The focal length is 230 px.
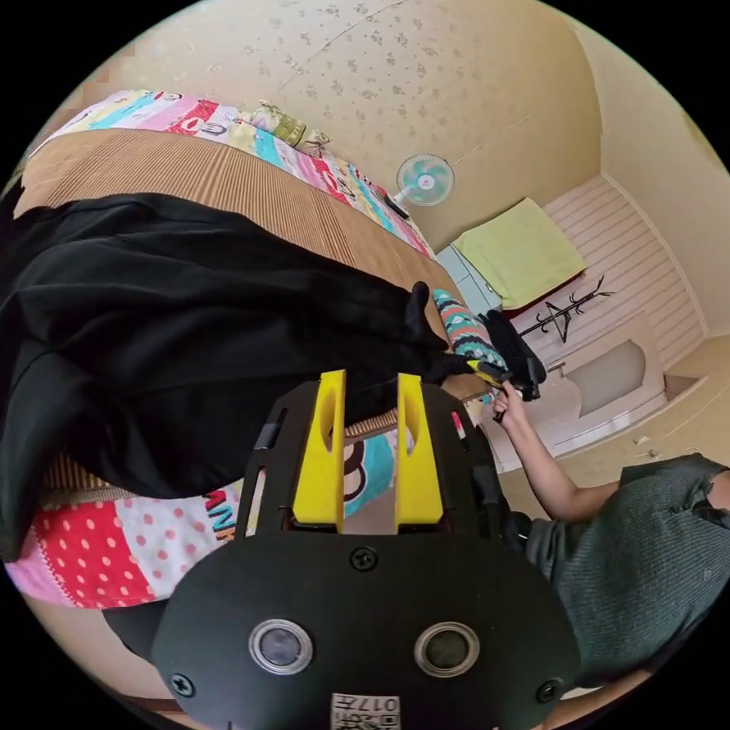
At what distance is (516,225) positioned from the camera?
5.668 ft

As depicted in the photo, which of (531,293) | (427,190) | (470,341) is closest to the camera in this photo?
(470,341)

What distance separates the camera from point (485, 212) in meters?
1.792

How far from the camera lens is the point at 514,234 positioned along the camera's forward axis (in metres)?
1.743

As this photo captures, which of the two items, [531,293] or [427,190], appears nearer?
[427,190]

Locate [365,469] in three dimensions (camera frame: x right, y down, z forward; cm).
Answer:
(-0.1, 13.4, 28.0)

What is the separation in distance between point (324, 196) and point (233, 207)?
0.448 m

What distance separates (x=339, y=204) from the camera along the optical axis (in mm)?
722

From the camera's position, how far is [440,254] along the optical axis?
2081mm

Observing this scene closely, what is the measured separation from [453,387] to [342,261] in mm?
420

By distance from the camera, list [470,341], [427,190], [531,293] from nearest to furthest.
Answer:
[470,341]
[427,190]
[531,293]

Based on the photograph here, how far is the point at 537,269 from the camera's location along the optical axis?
5.391 ft

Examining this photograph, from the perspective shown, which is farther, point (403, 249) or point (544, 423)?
point (544, 423)

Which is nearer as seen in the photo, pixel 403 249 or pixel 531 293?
pixel 403 249

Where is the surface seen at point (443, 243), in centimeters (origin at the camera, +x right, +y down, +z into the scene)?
(78.2, -124.0, 208.9)

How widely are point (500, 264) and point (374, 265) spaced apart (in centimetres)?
179.5

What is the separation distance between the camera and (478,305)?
72.28 inches

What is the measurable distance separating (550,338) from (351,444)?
2.252 meters

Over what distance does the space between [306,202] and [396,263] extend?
1.206ft

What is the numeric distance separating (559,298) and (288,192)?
2.306 meters

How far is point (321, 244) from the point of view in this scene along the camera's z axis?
1.630 ft

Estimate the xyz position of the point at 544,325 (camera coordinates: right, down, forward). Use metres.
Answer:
(1.634, -0.386, 1.713)

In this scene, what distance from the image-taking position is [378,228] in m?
0.856
